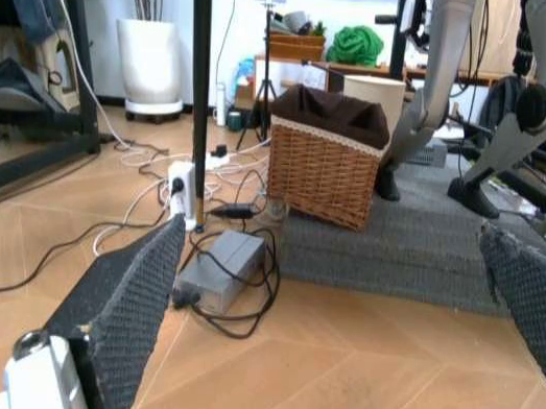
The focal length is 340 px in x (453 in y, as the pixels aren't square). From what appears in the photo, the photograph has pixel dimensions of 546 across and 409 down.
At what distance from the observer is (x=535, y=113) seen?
87.6 centimetres

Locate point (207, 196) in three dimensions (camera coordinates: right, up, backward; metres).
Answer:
(-0.261, 0.023, -1.394)

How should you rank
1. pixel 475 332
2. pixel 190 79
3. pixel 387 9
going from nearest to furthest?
1. pixel 475 332
2. pixel 387 9
3. pixel 190 79

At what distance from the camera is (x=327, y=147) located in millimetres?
895

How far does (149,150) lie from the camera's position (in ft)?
6.152

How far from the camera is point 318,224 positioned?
3.095 ft

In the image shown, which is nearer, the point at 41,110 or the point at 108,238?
the point at 108,238

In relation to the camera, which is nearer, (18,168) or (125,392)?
(125,392)

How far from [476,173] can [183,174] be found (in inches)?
38.38

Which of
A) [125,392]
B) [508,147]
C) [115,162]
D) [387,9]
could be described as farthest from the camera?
[387,9]

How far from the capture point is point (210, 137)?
2.197 meters

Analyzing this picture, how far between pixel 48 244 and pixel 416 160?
1.418 m

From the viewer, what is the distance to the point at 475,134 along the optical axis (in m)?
1.895

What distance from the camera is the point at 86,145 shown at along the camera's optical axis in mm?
1712

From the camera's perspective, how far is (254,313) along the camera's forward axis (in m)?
0.822

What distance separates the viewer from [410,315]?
2.724 feet

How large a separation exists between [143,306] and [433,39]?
3.288 ft

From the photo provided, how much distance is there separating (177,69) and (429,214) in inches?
77.29

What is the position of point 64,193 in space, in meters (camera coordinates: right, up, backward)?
(-0.803, 0.030, -1.356)

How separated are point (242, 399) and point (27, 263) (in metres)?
0.715

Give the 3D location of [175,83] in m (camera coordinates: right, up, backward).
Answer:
(-0.669, 0.631, -2.434)

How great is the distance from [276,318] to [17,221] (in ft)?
3.058

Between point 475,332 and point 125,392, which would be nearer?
point 125,392
